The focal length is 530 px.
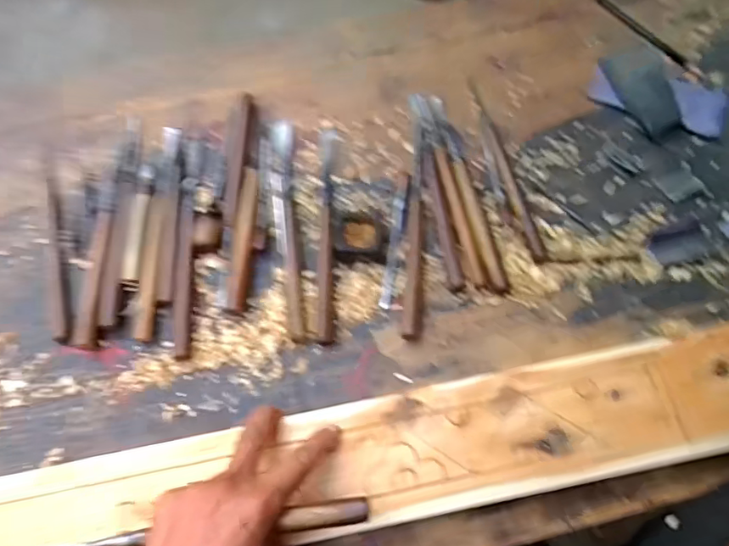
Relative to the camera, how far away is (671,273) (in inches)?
19.93

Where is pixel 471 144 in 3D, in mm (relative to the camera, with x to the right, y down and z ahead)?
(120, -143, 582)

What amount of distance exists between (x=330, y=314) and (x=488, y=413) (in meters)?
0.17

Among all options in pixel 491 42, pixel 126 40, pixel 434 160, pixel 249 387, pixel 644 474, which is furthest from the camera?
pixel 126 40

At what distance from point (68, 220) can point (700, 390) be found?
0.64 m

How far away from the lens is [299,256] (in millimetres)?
539

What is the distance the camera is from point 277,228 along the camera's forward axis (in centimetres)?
55.7

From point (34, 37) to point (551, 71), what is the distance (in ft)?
4.87

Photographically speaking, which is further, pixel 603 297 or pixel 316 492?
pixel 603 297

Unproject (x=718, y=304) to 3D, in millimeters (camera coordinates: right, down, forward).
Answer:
(342, 31, 489)

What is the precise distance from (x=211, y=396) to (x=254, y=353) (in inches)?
2.08

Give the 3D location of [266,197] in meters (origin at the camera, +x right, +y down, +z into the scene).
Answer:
(-0.103, -0.081, 0.572)

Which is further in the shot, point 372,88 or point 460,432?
point 372,88

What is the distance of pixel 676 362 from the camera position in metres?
0.43

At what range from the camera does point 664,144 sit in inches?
21.64

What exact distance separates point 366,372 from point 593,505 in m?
0.22

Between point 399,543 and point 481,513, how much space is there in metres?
0.07

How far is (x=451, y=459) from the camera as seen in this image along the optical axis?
0.42 m

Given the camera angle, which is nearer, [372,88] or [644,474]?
[644,474]

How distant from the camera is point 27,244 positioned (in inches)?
22.67

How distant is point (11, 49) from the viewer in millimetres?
1504

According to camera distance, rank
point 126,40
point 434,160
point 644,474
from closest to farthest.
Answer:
1. point 644,474
2. point 434,160
3. point 126,40

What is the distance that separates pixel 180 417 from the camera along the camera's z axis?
491 millimetres
